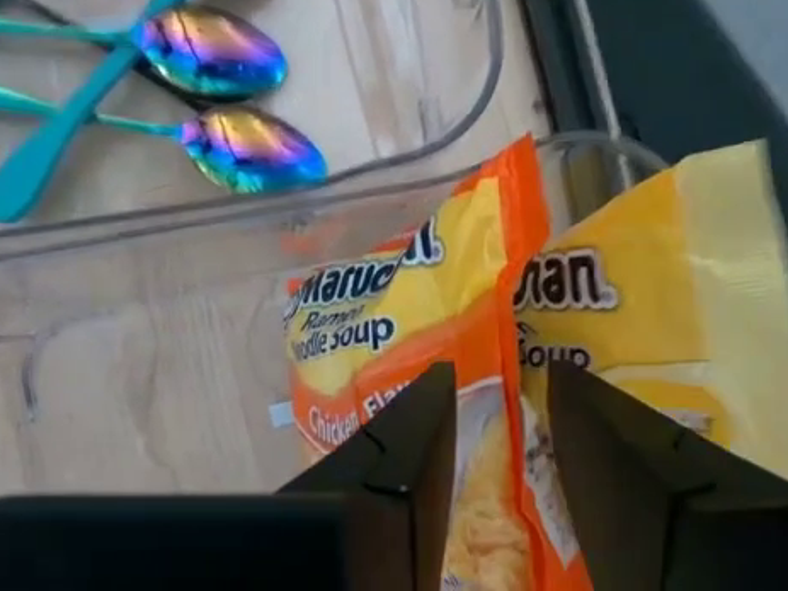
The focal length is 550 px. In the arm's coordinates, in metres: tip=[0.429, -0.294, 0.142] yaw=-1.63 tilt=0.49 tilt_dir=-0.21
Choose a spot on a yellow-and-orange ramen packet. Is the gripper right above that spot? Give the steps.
Yellow-and-orange ramen packet: pixel (394, 353)
Spot straight below the gripper: (486, 378)
Gap right in the picture ~ -0.021 m
Gap up in the picture ~ 0.006 m
Picture right, in the arm's axes = (cos(yaw), sin(yaw)) = (cos(-1.63), sin(-1.63)) = (-0.059, -0.998)
Picture up, in the arm's axes = (-sin(yaw), cos(yaw)) = (0.998, -0.059)
Move = gap right * picture right + gap up * picture up = -0.021 * (-0.059, -0.998) + 0.006 * (0.998, -0.059) = (0.007, 0.021) m
New position = tip + move = (0.429, -0.294) + (0.007, 0.021) = (0.436, -0.273) m
Distance to move = sqrt(0.007**2 + 0.021**2) = 0.022 m
Lined up (within 0.02 m)? 0.022 >= 0.02, so no
